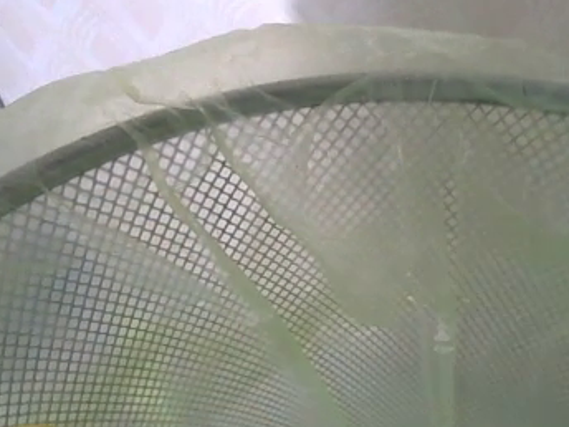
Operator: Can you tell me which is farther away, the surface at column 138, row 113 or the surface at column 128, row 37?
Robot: Of the surface at column 138, row 113 and the surface at column 128, row 37, the one farther from the camera is the surface at column 128, row 37.
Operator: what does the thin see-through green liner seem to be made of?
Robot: it looks like thin plastic film.
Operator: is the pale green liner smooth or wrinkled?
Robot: it's wrinkled, with creases running down from the rim.
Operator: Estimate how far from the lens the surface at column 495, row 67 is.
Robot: The camera sees the surface at column 495, row 67 at a depth of 16.3 cm.
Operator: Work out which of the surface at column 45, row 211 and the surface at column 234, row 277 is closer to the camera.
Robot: Comparing how far the surface at column 45, row 211 and the surface at column 234, row 277 are from the camera, the nearer is the surface at column 45, row 211.
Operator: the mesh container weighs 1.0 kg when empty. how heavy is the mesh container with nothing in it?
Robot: 1.0 kg
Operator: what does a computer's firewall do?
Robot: filters network traffic
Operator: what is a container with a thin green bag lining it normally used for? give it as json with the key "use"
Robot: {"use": "holding trash"}
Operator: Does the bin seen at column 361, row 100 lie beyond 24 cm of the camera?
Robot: No
